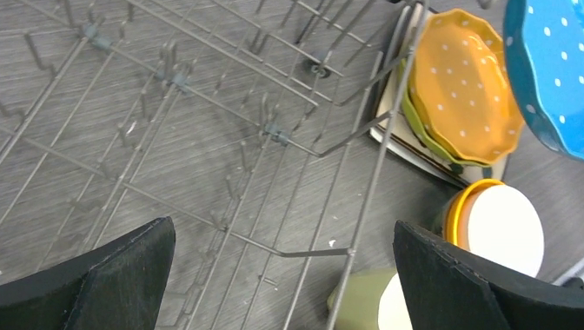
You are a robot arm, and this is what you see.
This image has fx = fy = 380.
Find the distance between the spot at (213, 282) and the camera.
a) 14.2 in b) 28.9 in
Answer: a) 14.2 in
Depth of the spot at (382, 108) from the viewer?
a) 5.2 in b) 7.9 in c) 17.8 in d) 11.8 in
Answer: c) 17.8 in
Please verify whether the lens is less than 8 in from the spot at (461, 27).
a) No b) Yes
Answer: a) No
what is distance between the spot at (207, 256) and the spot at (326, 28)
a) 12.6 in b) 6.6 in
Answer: a) 12.6 in
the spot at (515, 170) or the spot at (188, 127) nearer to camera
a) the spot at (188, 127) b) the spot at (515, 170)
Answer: a) the spot at (188, 127)
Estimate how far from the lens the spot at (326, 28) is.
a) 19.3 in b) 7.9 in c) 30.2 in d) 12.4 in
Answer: a) 19.3 in
